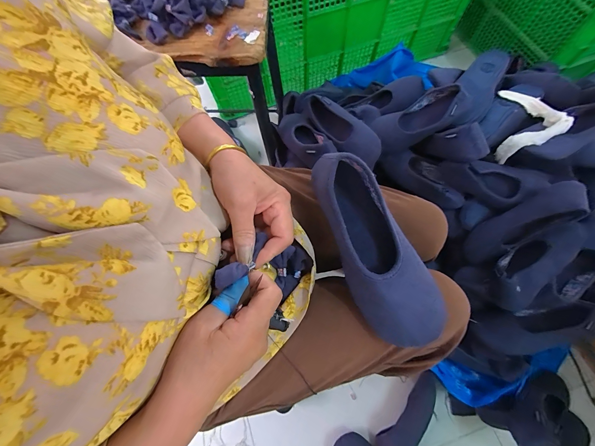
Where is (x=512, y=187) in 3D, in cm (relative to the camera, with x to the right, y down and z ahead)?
(50.6, -8.3, 60.3)

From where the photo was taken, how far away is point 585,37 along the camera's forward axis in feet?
2.474

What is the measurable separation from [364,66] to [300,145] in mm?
671

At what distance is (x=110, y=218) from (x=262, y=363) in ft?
0.773

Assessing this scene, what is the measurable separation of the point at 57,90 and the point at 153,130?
0.171ft

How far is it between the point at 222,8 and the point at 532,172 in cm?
75.4

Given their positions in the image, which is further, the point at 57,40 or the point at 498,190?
the point at 498,190

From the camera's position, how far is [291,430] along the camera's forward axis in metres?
0.695

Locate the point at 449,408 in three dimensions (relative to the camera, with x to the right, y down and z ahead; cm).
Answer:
(41.3, 50.4, 69.7)

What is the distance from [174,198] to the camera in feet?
0.586

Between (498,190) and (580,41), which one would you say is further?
(580,41)

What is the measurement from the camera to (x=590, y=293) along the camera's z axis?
0.682 meters

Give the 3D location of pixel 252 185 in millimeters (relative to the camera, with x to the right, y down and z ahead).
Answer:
(-44, -37, 250)

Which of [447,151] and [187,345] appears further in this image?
[447,151]

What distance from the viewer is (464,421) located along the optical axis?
0.685 m

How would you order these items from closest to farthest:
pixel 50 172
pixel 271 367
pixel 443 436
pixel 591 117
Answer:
1. pixel 50 172
2. pixel 271 367
3. pixel 591 117
4. pixel 443 436

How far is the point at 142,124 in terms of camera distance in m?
0.178

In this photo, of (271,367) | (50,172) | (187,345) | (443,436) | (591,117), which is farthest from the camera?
(443,436)

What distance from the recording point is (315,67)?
1.000 metres

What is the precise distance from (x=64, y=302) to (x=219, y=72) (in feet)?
1.537

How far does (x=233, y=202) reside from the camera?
0.788 feet

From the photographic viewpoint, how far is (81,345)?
13.5 cm

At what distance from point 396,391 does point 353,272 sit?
1.994ft
